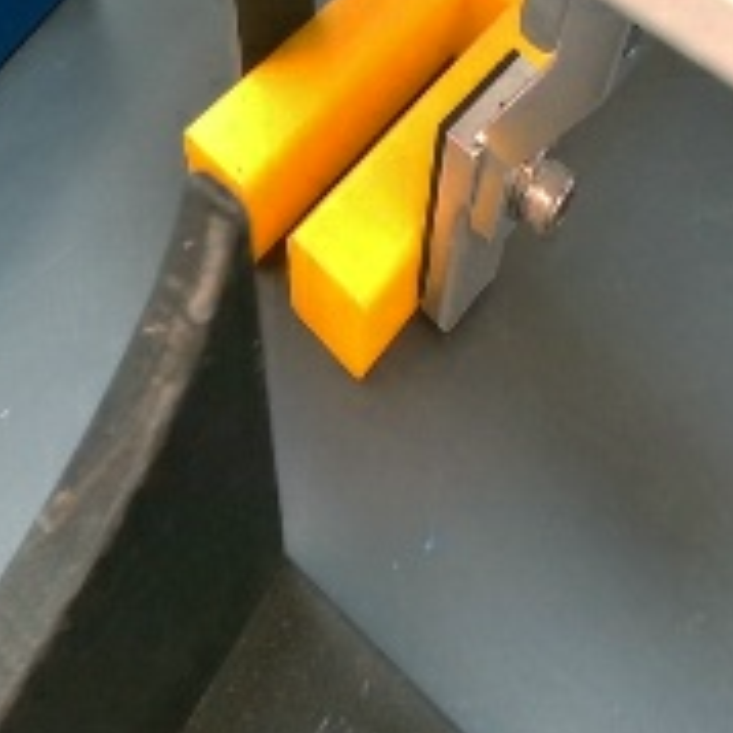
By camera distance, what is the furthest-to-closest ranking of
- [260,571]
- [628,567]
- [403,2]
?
[403,2] → [628,567] → [260,571]

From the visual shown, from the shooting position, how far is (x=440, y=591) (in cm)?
11.9

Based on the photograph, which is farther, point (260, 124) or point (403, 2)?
point (403, 2)

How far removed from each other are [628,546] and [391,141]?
0.252 feet

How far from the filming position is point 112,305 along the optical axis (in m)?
0.137

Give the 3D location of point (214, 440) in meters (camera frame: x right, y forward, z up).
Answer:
(-0.016, 0.066, -0.006)

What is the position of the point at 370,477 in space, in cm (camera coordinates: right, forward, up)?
(0.1, 12.6, -1.6)

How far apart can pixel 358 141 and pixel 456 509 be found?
0.072 m

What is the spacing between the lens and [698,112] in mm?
170

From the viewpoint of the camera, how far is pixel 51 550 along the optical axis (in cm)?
5.5

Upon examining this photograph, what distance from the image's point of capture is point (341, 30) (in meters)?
0.152

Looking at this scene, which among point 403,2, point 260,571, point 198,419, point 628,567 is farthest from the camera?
point 403,2

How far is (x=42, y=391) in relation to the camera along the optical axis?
0.422 ft

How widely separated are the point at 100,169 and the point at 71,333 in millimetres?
36

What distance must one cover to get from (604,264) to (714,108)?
0.181 feet

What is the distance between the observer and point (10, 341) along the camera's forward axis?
132mm

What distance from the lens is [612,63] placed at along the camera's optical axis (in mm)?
99

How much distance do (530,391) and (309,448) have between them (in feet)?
0.153

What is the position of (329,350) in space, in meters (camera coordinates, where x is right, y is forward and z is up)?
(-0.008, 0.136, 0.003)

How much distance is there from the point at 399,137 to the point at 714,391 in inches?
3.05

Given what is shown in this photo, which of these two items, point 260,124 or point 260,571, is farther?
point 260,124

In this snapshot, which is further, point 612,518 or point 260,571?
point 612,518

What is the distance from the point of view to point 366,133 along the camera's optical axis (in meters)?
0.157
